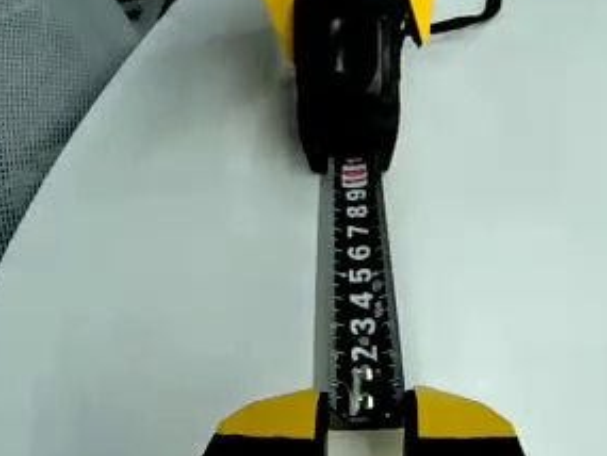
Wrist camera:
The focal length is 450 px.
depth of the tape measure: 141 mm
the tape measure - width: 21 mm
